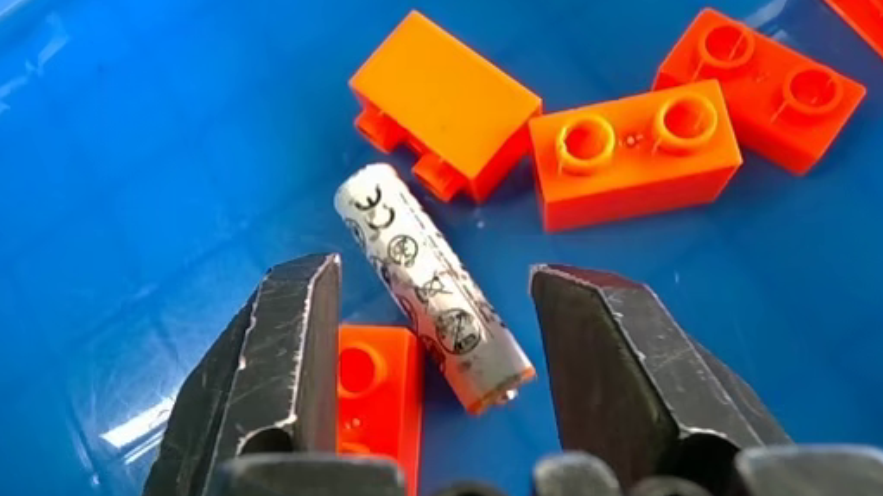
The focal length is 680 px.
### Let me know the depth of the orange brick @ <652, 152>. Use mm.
roughly 115 millimeters

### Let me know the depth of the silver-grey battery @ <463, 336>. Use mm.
roughly 118 millimeters

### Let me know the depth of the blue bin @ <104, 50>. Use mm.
roughly 169 millimeters

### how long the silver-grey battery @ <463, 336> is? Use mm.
roughly 50 millimeters

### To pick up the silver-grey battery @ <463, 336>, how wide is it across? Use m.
roughly 0.014 meters

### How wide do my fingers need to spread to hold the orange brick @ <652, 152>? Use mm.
roughly 22 millimeters

